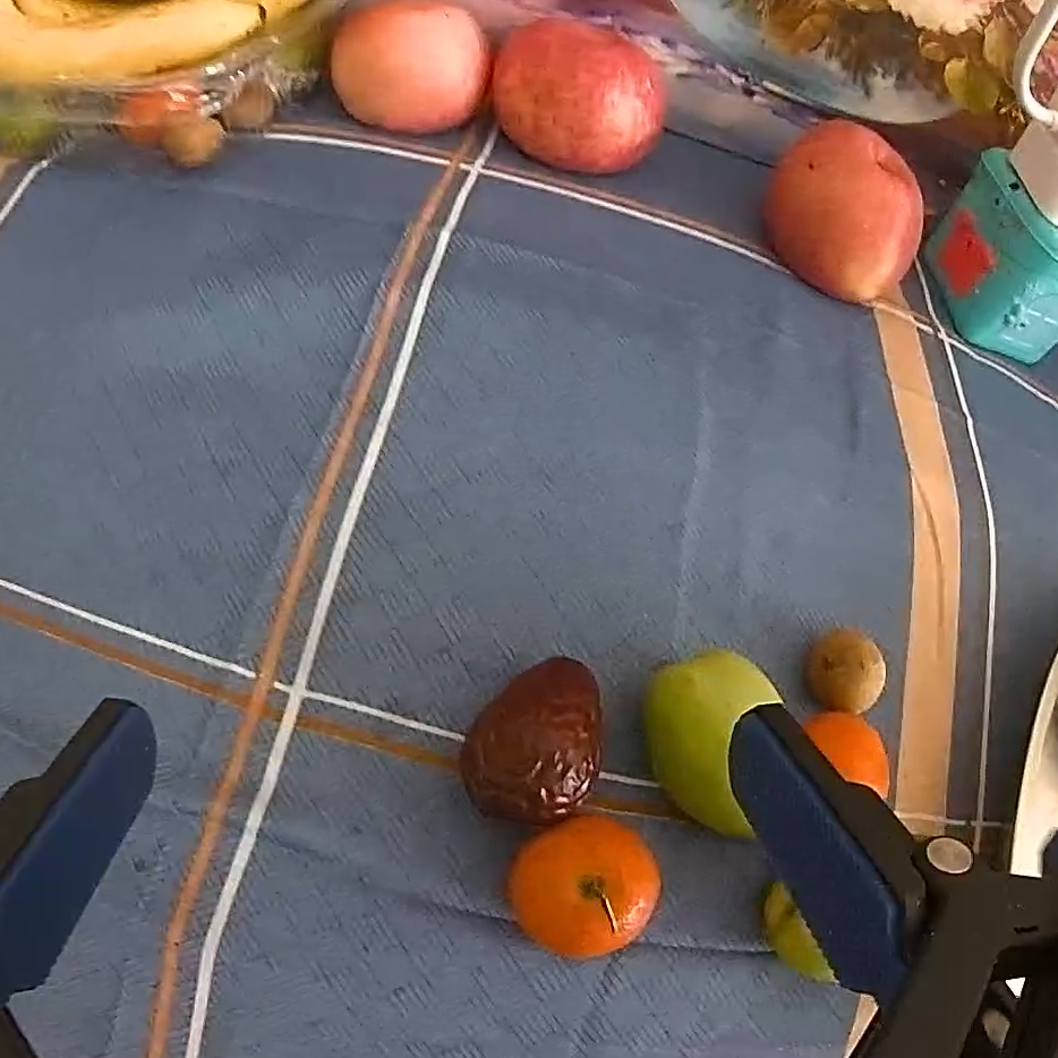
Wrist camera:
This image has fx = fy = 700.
1. Within the frame, could more equal-width items be lined up side by side to the left of the green apple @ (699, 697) than to its right?
yes
2. After rotating the frame by 180°, which direction from the green apple, right or left, would you look to find the small brown fruit @ (529, 759)?
right
